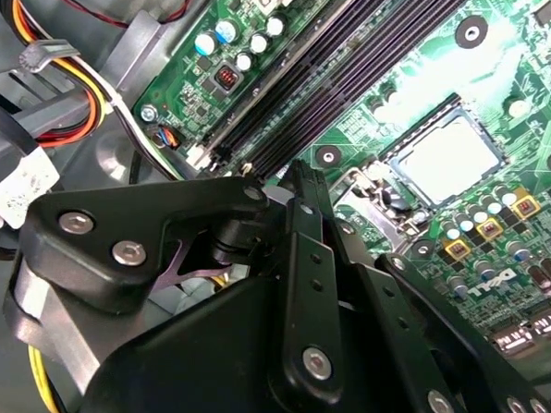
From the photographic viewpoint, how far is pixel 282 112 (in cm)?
16.1

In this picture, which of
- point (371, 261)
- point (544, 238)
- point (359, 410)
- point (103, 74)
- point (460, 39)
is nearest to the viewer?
point (359, 410)

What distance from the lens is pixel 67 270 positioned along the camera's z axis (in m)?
0.068

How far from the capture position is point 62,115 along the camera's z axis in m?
0.134

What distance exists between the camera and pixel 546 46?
0.471 feet

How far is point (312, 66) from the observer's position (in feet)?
0.488

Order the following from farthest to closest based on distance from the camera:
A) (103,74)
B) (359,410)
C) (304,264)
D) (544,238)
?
1. (544,238)
2. (103,74)
3. (304,264)
4. (359,410)

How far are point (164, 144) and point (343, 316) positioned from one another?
0.409 feet

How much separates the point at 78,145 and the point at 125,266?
0.478ft

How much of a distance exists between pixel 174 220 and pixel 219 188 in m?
0.023

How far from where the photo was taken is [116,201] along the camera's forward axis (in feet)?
0.275

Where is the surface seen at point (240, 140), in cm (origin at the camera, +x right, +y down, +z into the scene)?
(-1.6, -3.0, 16.7)

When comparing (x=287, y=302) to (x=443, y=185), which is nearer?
(x=287, y=302)

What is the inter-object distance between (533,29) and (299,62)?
0.092 meters

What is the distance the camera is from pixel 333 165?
0.178 m

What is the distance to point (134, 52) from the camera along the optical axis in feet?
0.530

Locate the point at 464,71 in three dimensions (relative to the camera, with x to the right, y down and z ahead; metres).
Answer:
(0.078, -0.056, 0.151)

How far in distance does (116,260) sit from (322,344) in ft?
0.139

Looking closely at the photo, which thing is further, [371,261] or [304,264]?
[371,261]

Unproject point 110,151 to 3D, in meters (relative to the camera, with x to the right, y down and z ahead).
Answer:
(-0.088, -0.029, 0.195)

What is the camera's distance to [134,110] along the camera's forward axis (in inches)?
6.70

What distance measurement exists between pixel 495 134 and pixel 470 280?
0.088 meters

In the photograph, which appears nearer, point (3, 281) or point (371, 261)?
point (371, 261)
